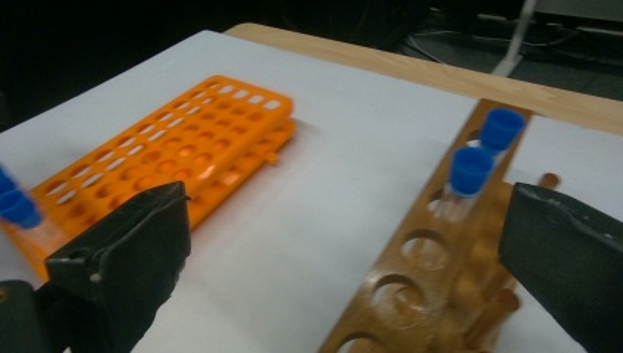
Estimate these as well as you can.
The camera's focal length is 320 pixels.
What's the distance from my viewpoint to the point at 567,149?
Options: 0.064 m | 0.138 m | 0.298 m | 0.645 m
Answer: 0.298 m
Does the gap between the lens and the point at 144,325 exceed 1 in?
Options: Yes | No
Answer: Yes
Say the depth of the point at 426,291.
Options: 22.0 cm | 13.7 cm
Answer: 13.7 cm
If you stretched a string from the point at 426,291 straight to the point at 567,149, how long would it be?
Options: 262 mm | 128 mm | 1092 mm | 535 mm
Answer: 262 mm
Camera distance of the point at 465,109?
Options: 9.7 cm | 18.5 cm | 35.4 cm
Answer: 35.4 cm
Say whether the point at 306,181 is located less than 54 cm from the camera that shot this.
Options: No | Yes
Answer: Yes
